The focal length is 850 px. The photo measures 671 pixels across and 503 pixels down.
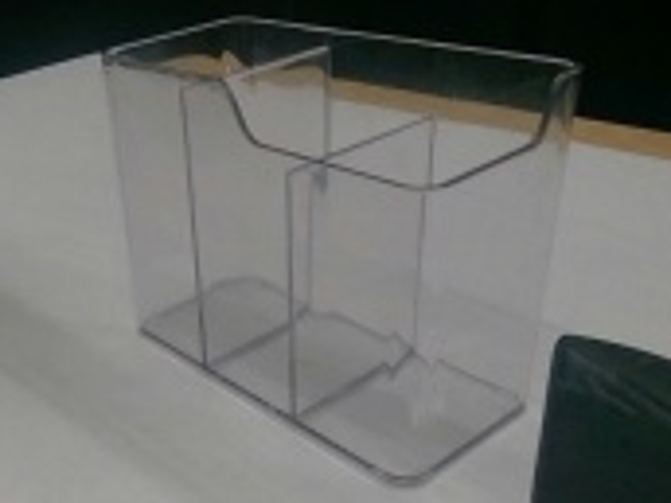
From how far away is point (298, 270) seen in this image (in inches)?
8.99

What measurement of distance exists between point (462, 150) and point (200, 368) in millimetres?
107

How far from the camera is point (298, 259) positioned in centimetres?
22.7

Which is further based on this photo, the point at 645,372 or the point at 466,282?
the point at 466,282

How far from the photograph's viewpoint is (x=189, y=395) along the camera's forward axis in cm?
26.8

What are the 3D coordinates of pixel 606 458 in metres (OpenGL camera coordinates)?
(0.027, -0.022, -0.094)

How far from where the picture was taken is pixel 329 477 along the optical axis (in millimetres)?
234

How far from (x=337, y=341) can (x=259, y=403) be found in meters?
0.048

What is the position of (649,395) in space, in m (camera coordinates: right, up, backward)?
(0.030, -0.015, -0.091)

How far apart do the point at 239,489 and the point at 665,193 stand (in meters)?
0.270

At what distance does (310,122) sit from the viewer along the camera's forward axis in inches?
11.17

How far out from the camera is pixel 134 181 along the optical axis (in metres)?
0.271

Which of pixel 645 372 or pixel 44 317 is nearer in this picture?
pixel 645 372

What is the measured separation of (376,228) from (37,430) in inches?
4.91

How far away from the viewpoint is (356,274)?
8.47 inches

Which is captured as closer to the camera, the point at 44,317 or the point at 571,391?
the point at 571,391

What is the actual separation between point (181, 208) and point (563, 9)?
4.886 ft

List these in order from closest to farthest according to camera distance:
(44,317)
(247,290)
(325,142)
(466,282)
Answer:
1. (466,282)
2. (247,290)
3. (325,142)
4. (44,317)

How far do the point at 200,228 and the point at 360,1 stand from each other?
1542 millimetres

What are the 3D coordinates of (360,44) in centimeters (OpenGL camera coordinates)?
(0.6, 6.2, -27.0)

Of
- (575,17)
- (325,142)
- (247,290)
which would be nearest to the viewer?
(247,290)

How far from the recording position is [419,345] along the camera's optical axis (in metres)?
0.214

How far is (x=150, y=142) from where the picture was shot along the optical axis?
25.8 centimetres
